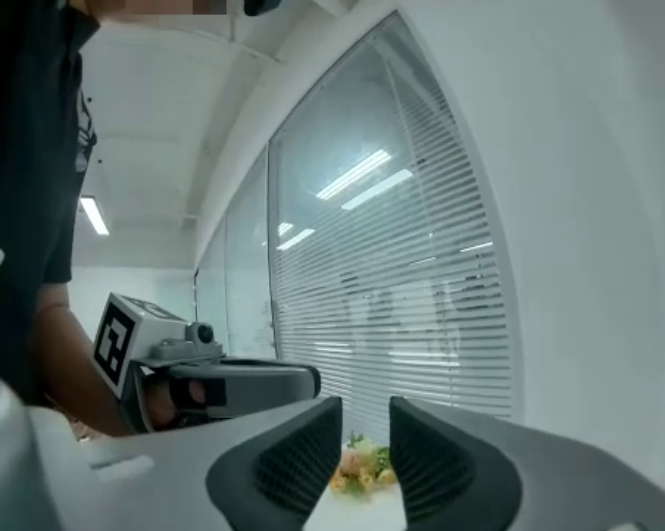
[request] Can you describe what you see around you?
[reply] I'm in a white room with a large glass window that has blinds behind it and reflects the ceiling lights. A person in a dark top stands on the left, holding a grey device with a black-and-white marker on a cube. Between my two dark gripper jaws there is a small cluster of yellow, pink and green on something white.
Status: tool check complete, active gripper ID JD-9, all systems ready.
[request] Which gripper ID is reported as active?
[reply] Gripper ID JD-9.
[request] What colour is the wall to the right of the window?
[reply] The wall to the right of the window is white.
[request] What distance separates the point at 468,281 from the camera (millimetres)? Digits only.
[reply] 459
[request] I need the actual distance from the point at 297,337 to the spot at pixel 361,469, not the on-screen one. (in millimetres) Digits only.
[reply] 672
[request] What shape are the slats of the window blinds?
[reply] The slats are long, thin strips.
